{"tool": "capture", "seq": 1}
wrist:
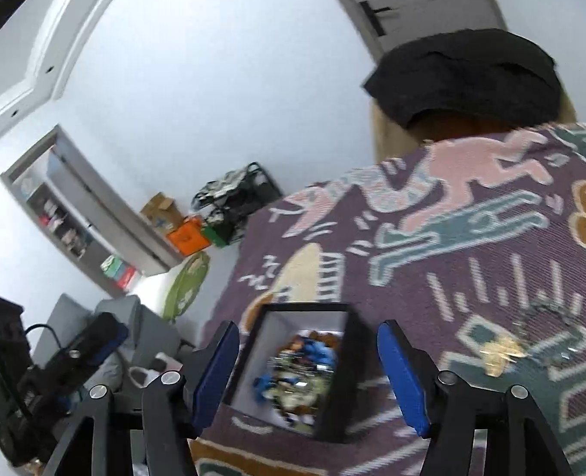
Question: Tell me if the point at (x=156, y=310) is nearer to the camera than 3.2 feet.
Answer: no

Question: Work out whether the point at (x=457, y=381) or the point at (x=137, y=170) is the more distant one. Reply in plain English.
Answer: It would be the point at (x=137, y=170).

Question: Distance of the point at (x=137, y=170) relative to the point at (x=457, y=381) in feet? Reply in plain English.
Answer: About 8.7 feet, straight-line.

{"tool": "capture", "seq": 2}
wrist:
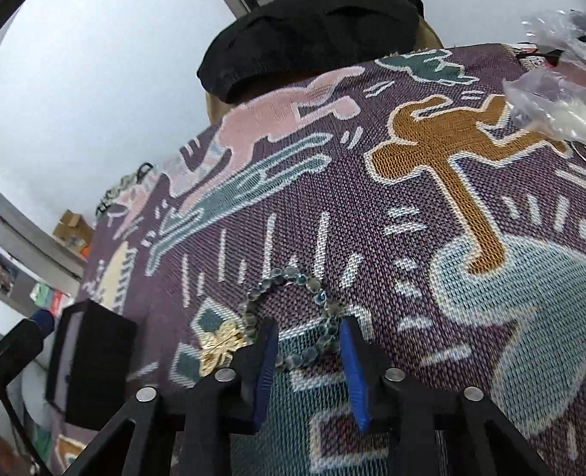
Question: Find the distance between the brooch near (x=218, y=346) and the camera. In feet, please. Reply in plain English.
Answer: 0.5 feet or so.

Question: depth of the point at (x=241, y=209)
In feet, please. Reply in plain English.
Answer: Depth: 0.8 feet.

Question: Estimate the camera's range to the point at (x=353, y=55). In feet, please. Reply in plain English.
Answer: 1.3 feet, roughly.

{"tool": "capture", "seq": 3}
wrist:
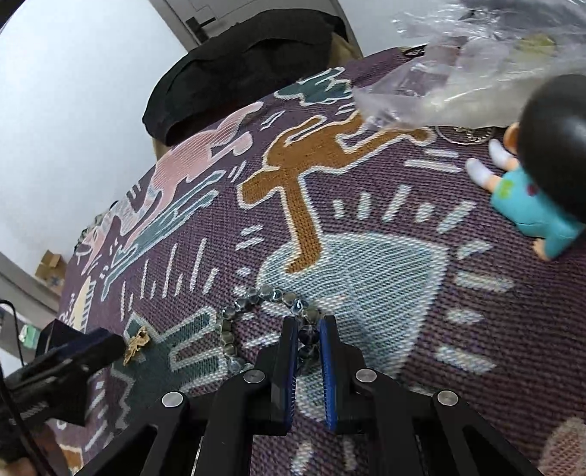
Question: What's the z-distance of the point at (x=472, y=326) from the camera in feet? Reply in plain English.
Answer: Roughly 0.3 feet.

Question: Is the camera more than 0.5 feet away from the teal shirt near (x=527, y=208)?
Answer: no

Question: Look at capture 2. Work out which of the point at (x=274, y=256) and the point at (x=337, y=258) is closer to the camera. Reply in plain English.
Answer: The point at (x=337, y=258) is nearer.

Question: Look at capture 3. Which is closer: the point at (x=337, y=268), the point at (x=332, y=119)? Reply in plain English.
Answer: The point at (x=337, y=268) is closest.

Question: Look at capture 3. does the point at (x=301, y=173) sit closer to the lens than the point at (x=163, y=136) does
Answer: yes

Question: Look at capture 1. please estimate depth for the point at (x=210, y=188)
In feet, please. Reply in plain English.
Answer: Its depth is about 6.2 feet.

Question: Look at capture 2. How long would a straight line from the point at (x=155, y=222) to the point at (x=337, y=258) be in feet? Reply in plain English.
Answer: 0.9 feet or so.

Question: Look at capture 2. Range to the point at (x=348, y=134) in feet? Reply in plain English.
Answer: 0.8 feet or so.

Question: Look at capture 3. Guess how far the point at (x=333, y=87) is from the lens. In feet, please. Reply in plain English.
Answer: That's 1.0 feet.

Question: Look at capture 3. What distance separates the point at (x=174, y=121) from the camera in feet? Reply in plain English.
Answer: Looks like 1.6 feet.

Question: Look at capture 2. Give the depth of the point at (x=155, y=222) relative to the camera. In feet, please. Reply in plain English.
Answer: 1.1 feet or so.

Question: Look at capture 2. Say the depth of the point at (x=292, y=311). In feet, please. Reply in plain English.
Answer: 0.5 feet.

